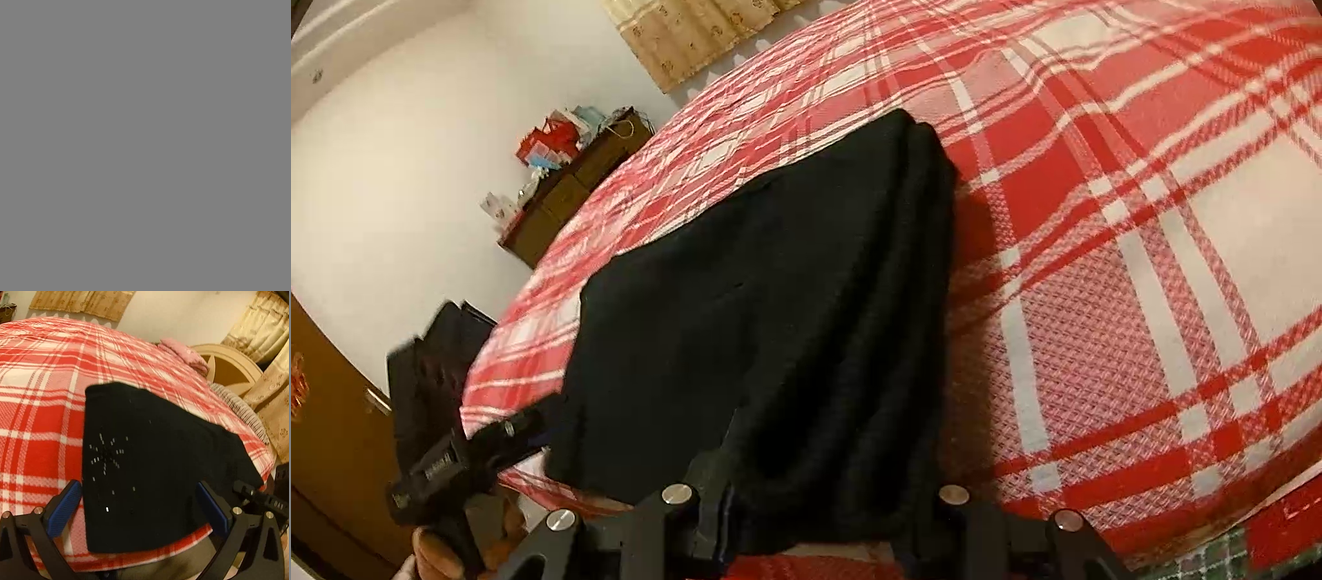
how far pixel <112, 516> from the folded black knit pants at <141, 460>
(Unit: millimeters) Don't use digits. Fifty-four millimetres.
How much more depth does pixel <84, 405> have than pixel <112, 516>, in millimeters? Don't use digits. Fifty-six millimetres.
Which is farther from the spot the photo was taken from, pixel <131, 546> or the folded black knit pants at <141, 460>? The folded black knit pants at <141, 460>.
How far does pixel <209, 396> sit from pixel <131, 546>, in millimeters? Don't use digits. Six hundred fifty-four millimetres.
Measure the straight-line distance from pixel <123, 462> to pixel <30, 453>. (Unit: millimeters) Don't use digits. Eighty-three millimetres.
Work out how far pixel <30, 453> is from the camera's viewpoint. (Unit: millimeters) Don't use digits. Eighty-four millimetres.
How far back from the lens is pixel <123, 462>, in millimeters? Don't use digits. One hundred eleven millimetres.
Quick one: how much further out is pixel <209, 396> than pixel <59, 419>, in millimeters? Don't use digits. Four hundred sixty-five millimetres.
